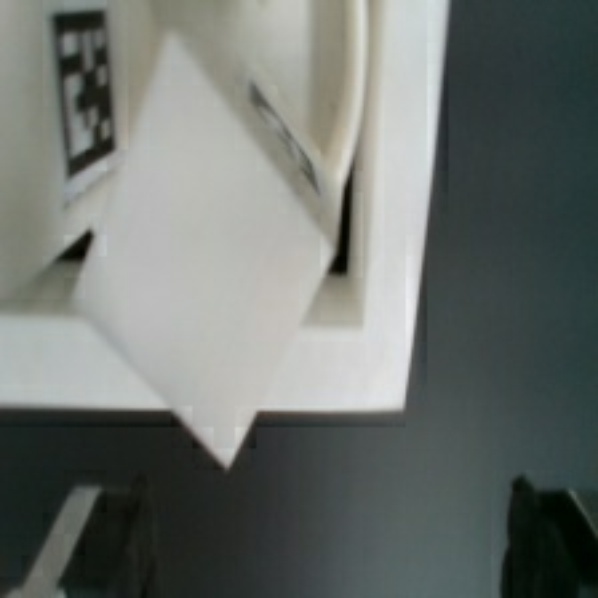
Q1. The spot at (409, 28) — depth? In m, please.
A1. 0.133 metres

Q2. For this image, is the spot at (257, 268) less than 0.2 metres away from the camera?
A2. Yes

Q3. How far into the scene is the spot at (327, 276), counting from the camera? In m, please.
A3. 0.172 metres

Q4. In this image, which is closer: the spot at (476, 455) or the spot at (113, 321)?
A4. The spot at (113, 321)

Q5. Can you measure the spot at (252, 278) to the spot at (428, 281)? In m, please.
A5. 0.125 metres

Q6. Which one is closer up, the spot at (428, 281) or the spot at (252, 278)?
A6. The spot at (252, 278)

Q7. How far is it from the spot at (327, 276) over to the spot at (409, 28)? In m, please.
A7. 0.063 metres

